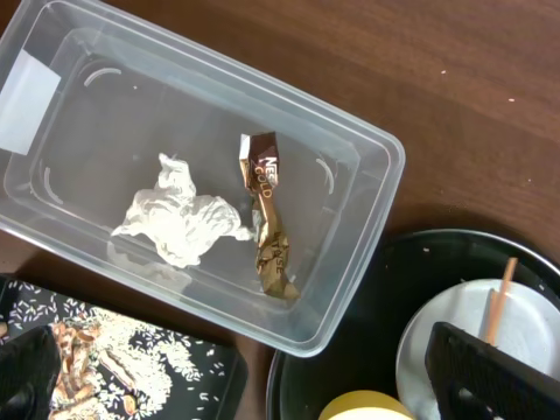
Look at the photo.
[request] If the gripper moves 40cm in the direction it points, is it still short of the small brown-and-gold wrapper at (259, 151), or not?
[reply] No
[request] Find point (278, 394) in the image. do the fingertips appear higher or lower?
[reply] The fingertips are higher in the image.
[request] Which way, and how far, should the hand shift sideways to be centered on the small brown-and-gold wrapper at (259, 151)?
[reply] My estimate is 0.012m to the right.
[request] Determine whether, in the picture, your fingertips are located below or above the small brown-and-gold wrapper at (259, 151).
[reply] In the picture, the fingertips are below the small brown-and-gold wrapper at (259, 151).
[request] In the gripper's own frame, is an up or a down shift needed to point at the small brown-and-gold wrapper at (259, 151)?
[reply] Shift down.
